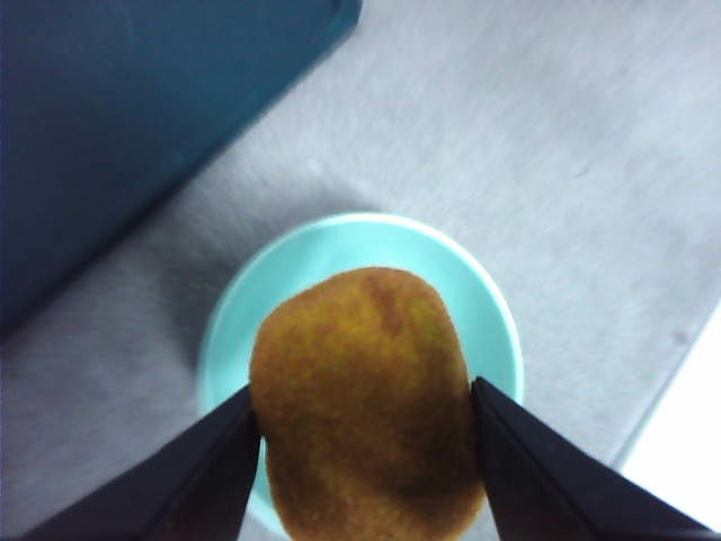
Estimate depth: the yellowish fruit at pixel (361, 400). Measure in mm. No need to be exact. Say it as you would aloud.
one hundred one millimetres

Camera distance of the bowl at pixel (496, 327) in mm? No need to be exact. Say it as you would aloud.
two hundred fourteen millimetres

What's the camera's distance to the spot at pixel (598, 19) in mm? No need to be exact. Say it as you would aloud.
three hundred nineteen millimetres

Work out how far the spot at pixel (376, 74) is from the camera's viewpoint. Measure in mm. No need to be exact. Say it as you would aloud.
two hundred seventy-six millimetres

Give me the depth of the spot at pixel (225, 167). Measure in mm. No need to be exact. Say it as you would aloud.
two hundred forty-seven millimetres

